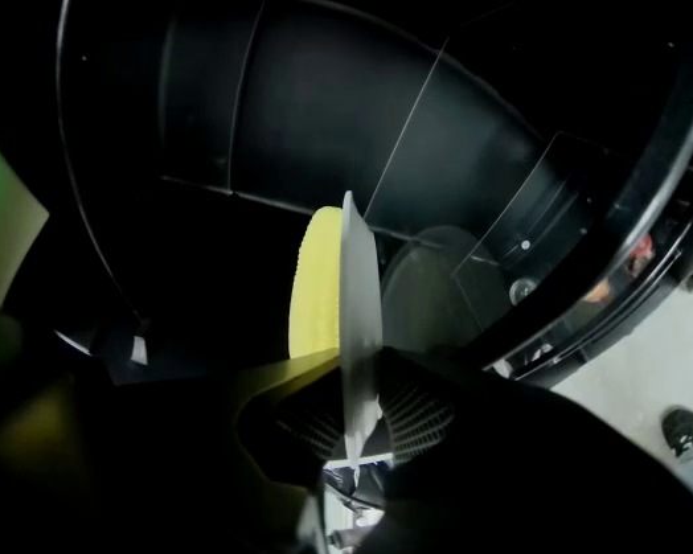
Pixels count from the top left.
Prompt: Which is more close to camera, the plate at x=356, y=300 or the point at x=292, y=89?
Response: The plate at x=356, y=300 is the nearer one.

Prompt: Which is more close to camera, the point at x=421, y=107 or the point at x=377, y=385?
Response: The point at x=377, y=385 is the nearer one.

Prompt: Which is more close to camera, the point at x=337, y=113 or the point at x=353, y=390?
Response: The point at x=353, y=390 is the nearer one.

Prompt: Which is more close to camera, the point at x=390, y=132 or the point at x=366, y=368?
Response: The point at x=366, y=368 is the nearer one.

Prompt: What is the direct line distance between the point at x=353, y=390 and the plate at x=356, y=300?
Response: Roughly 4.3 cm in a straight line.

Prompt: Determine the distance from the point at x=337, y=113 to the point at x=421, y=107.
Response: I'd say 10.5 cm.

